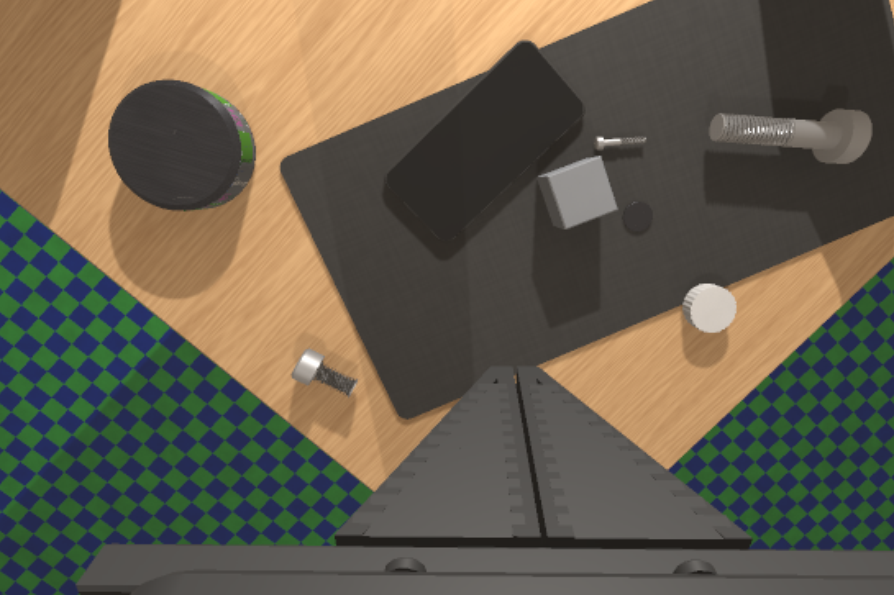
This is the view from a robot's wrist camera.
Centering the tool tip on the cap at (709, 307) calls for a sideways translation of 17.6 cm right.
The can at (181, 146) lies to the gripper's left.
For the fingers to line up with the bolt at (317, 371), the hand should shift 12.4 cm left.
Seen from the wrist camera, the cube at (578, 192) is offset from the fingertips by 6.4 cm right.
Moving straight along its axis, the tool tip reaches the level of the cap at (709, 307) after 24.6 cm.
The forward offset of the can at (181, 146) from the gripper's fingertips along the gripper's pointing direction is 23.9 cm.
